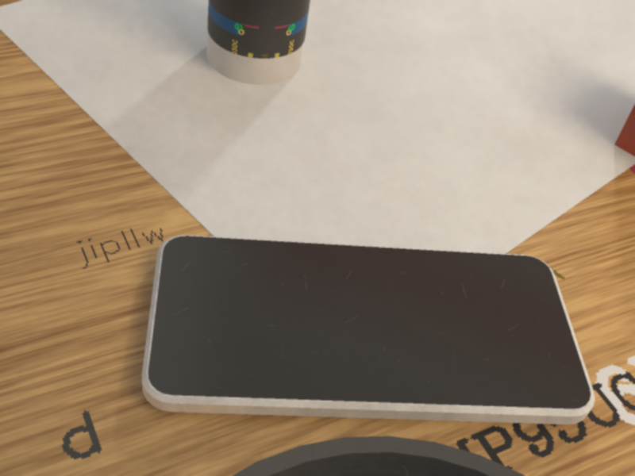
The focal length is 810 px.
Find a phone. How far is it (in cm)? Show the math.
Position in the image: (360, 333)
Edge pixels: (148, 322), (574, 336)
Size in the image = √((574 - 148)² + (336 - 322)²) = 426 px
True size ≈ 15.3 cm
Depth = focal length × true size / size in the image = 810 × 15.3 / 426 = 29.1 cm
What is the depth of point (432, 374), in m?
0.27
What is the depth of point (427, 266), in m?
0.31
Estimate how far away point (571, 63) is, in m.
0.44
